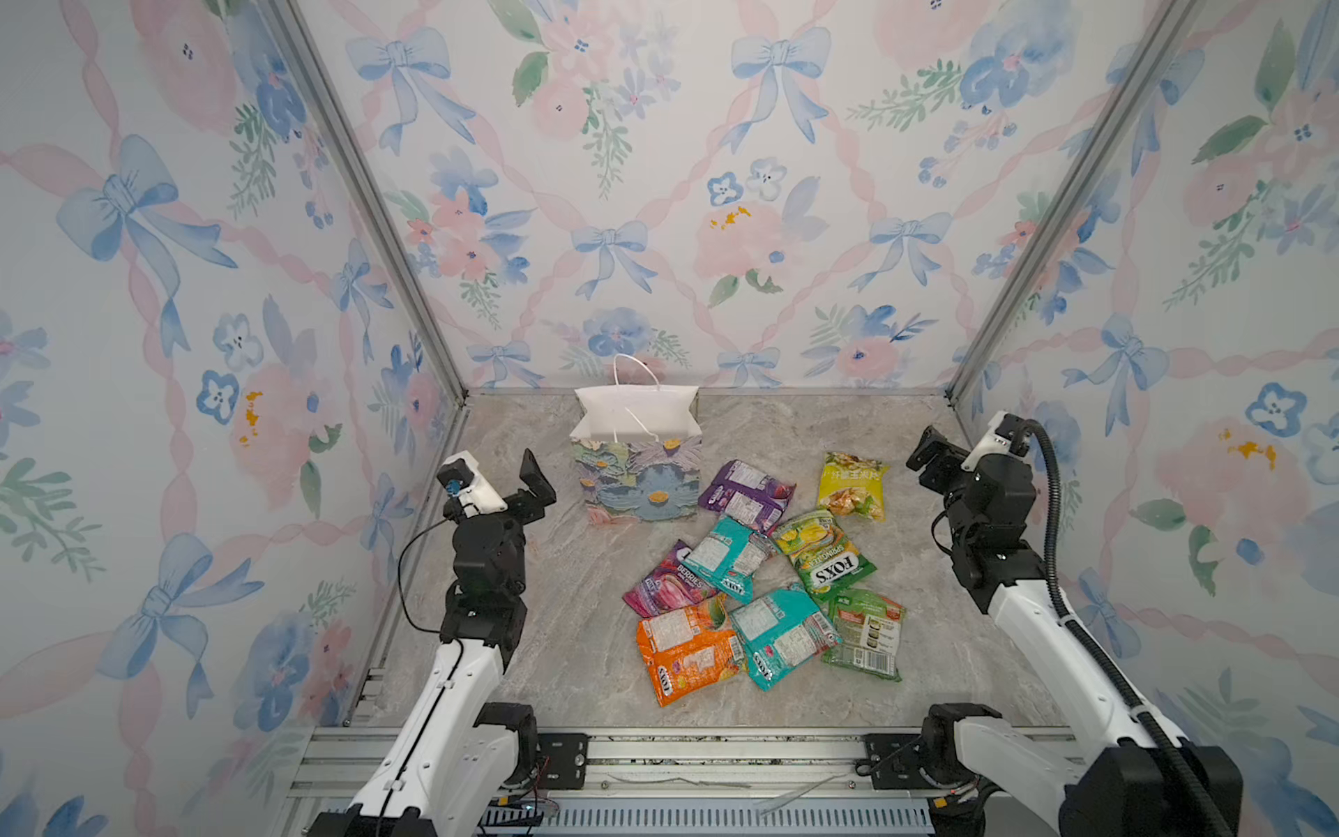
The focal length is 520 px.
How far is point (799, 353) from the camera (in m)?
1.198
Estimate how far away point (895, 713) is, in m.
0.801
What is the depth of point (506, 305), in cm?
109.1
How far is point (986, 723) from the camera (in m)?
0.629
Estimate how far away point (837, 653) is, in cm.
84.7
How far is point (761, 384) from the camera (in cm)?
126.3
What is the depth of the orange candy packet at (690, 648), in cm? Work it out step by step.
Edges: (676, 609), (705, 686)
Real size ≈ 12.4 cm
Size in pixels = √((705 - 676)² + (686 - 609)²) = 82 px
Depth = focal length · real size / size in pixels = 520 · 12.4 / 82 = 78.6 cm
